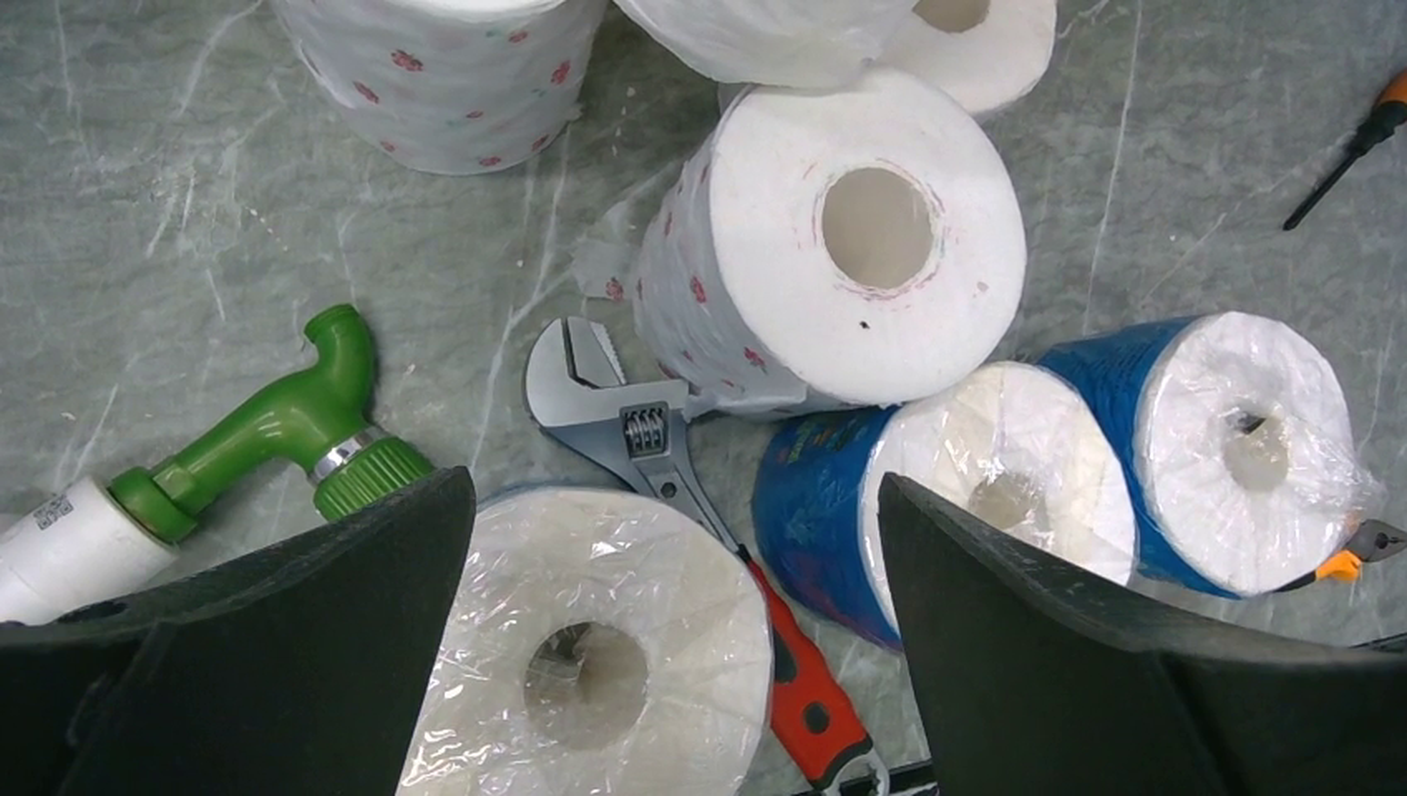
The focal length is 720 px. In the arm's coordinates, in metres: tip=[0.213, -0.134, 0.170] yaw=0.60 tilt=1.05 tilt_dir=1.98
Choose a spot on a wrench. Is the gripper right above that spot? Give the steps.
Wrench: at (618, 422)
Spot straight below the gripper: (616, 488)
Offset right in the image ≈ 0.017 m
Offset up in the image ≈ 0.028 m
Image right, in the arm's axes = (cos(yaw), sin(yaw)) = (cos(0.60), sin(0.60)) = (0.825, 0.565)
Image up, in the arm's axes = (-sin(yaw), cos(yaw)) = (-0.565, 0.825)
Move = offset right * image right + offset up * image up = 0.017 * (0.825, 0.565) + 0.028 * (-0.565, 0.825) = (-0.002, 0.033) m
New position = tip + move = (0.213, -0.134) + (-0.002, 0.033) = (0.211, -0.101) m
Distance to move = sqrt((-0.002)^2 + 0.033^2) = 0.033 m
Lined up (within 0.02 m)? 0.033 >= 0.02, so no
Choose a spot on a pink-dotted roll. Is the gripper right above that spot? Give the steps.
Pink-dotted roll: at (447, 75)
Spot straight below the gripper: (616, 488)
Offset right in the image ≈ -0.054 m
Offset up in the image ≈ 0.128 m
Image right, in the arm's axes = (cos(yaw), sin(yaw)) = (cos(0.60), sin(0.60)) = (0.825, 0.565)
Image up, in the arm's axes = (-sin(yaw), cos(yaw)) = (-0.565, 0.825)
Move = offset right * image right + offset up * image up = -0.054 * (0.825, 0.565) + 0.128 * (-0.565, 0.825) = (-0.117, 0.075) m
New position = tip + move = (0.213, -0.134) + (-0.117, 0.075) = (0.096, -0.059) m
Distance to move = sqrt((-0.117)^2 + 0.075^2) = 0.139 m
Lined up (within 0.02 m)? 0.139 >= 0.02, so no
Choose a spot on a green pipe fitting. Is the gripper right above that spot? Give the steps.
Green pipe fitting: at (296, 423)
Spot straight below the gripper: (616, 488)
Offset right in the image ≈ -0.099 m
Offset up in the image ≈ 0.022 m
Image right, in the arm's axes = (cos(yaw), sin(yaw)) = (cos(0.60), sin(0.60)) = (0.825, 0.565)
Image up, in the arm's axes = (-sin(yaw), cos(yaw)) = (-0.565, 0.825)
Move = offset right * image right + offset up * image up = -0.099 * (0.825, 0.565) + 0.022 * (-0.565, 0.825) = (-0.094, -0.038) m
New position = tip + move = (0.213, -0.134) + (-0.094, -0.038) = (0.119, -0.172) m
Distance to move = sqrt((-0.094)^2 + (-0.038)^2) = 0.101 m
Lined up (within 0.02 m)? 0.101 >= 0.02, so no
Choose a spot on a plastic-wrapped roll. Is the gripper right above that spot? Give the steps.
Plastic-wrapped roll: at (1213, 393)
Spot straight below the gripper: (616, 488)
Offset right in the image ≈ 0.226 m
Offset up in the image ≈ 0.039 m
Image right, in the arm's axes = (cos(yaw), sin(yaw)) = (cos(0.60), sin(0.60)) = (0.825, 0.565)
Image up, in the arm's axes = (-sin(yaw), cos(yaw)) = (-0.565, 0.825)
Move = offset right * image right + offset up * image up = 0.226 * (0.825, 0.565) + 0.039 * (-0.565, 0.825) = (0.164, 0.160) m
New position = tip + move = (0.213, -0.134) + (0.164, 0.160) = (0.377, 0.026) m
Distance to move = sqrt(0.164^2 + 0.160^2) = 0.229 m
Lined up (within 0.02 m)? 0.229 >= 0.02, so no
